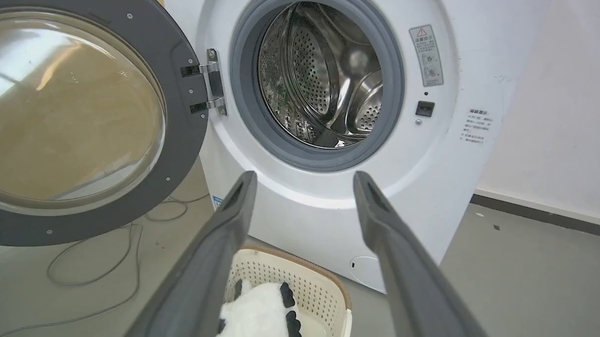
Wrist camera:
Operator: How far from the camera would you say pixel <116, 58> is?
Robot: Around 35.5 centimetres
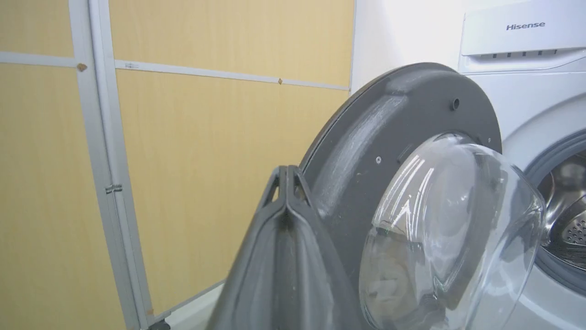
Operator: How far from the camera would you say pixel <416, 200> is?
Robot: Around 23.3 centimetres
